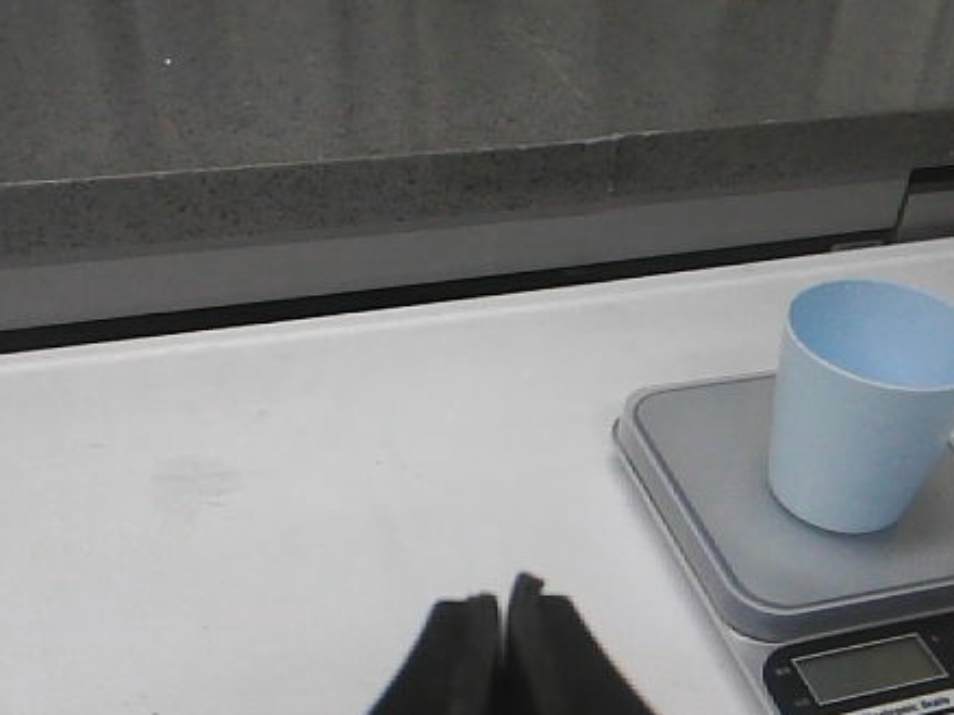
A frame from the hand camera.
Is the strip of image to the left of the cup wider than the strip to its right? Yes
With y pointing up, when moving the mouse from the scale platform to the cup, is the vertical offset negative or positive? Positive
